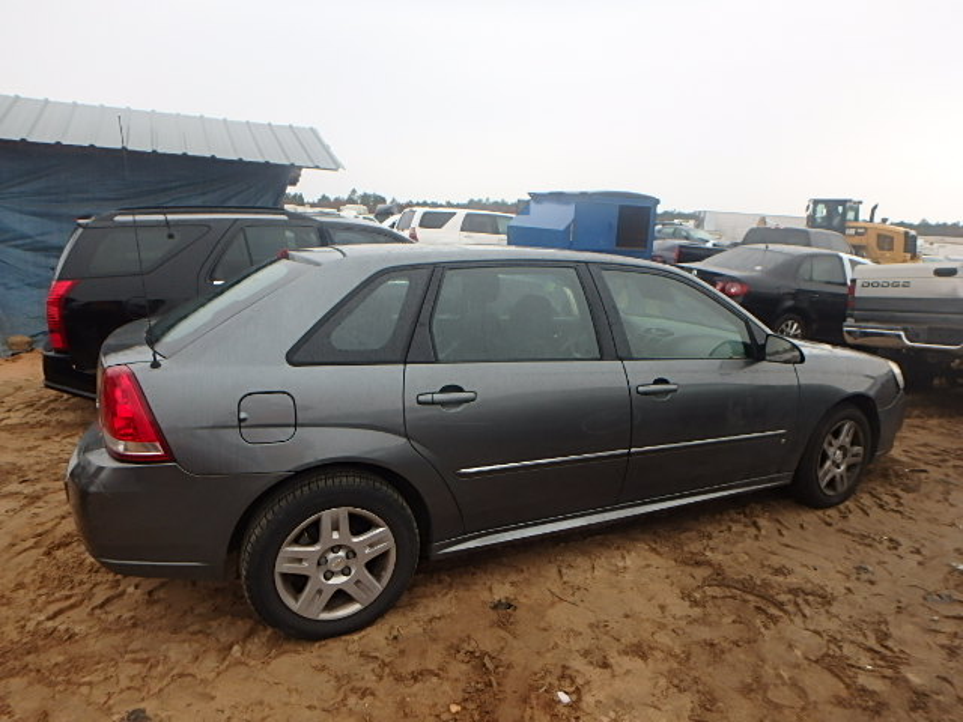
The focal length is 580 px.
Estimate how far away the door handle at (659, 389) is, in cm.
262.5
